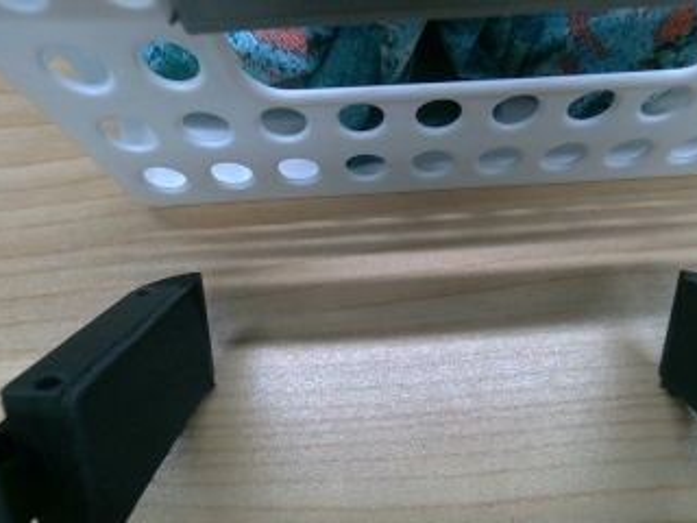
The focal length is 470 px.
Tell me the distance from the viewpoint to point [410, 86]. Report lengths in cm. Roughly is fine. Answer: 8 centimeters
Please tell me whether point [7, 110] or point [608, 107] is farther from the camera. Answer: point [7, 110]
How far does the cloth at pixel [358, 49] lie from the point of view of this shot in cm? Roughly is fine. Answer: 9 centimeters
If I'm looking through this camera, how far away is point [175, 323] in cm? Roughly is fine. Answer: 8 centimeters
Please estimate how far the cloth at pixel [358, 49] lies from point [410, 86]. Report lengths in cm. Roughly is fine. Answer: 2 centimeters
